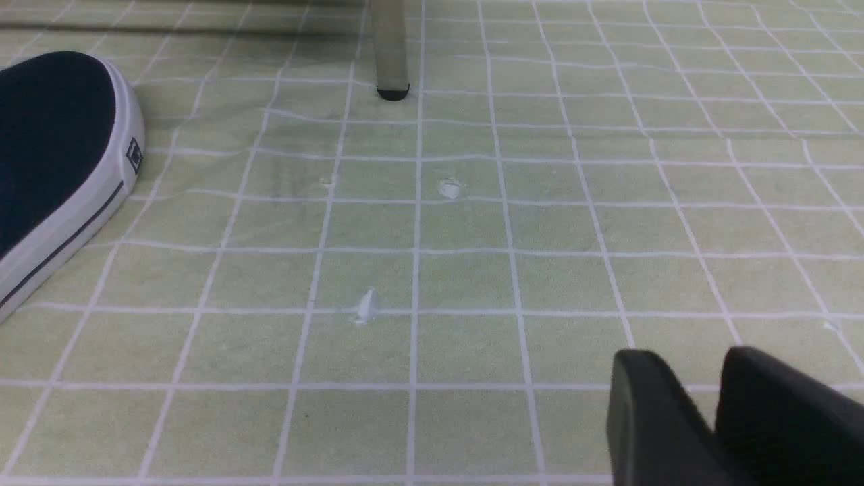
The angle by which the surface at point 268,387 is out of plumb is 90 degrees.
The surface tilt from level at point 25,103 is 2 degrees.
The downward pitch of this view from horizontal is 42 degrees.
